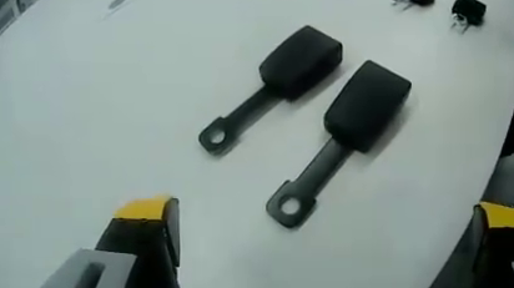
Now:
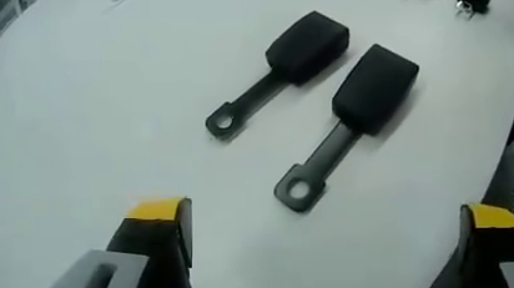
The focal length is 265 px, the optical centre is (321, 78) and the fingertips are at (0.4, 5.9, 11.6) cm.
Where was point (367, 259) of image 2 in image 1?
[359, 273]
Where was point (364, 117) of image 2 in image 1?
[356, 134]
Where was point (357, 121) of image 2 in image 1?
[348, 138]
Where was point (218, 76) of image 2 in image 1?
[211, 89]
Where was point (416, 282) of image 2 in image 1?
[412, 284]
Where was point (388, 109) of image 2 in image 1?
[380, 125]
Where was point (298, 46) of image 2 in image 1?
[291, 62]
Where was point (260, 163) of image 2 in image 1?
[252, 178]
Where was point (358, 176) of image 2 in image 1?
[349, 192]
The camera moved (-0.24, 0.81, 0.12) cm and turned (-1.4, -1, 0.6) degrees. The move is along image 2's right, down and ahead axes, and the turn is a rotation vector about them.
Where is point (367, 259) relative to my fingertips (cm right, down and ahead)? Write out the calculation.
Match in image 1: (359, 273)
Lens distortion: too large to triangulate
Depth by eye ~ 15.4 cm
Right of the camera ~ 3.2 cm
Down from the camera ~ 12.9 cm
From the fingertips = (right, down, depth) - fingertips = (3.2, 12.9, 15.4) - (0.4, 5.9, 11.6) = (2.8, 7.0, 3.8) cm
Between the fingers? no
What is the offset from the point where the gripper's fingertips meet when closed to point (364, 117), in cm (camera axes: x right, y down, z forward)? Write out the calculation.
Match in image 1: (356, 134)
Lens distortion: small
With the camera's turn undone = (356, 134) rotated by (1.4, 1, -0.6) degrees = (361, 127)
Disparity in y = 127 - 117 = 10 px
Pixels from centre = 127 - 78 = 49 px
Depth = (focal length * move down - pixels from centre * move ahead) / disparity = (265 * 0.81 - 49 * 0.12) / 10 = (214.65 - 5.88) / 10 = 208.77 / 10 = 20.9 cm
Right of the camera ~ 3.5 cm
Down from the camera ~ 3.2 cm
From the fingertips = (right, down, depth) - fingertips = (3.5, 3.2, 20.9) - (0.4, 5.9, 11.6) = (3.1, -2.7, 9.3) cm
Between the fingers? no
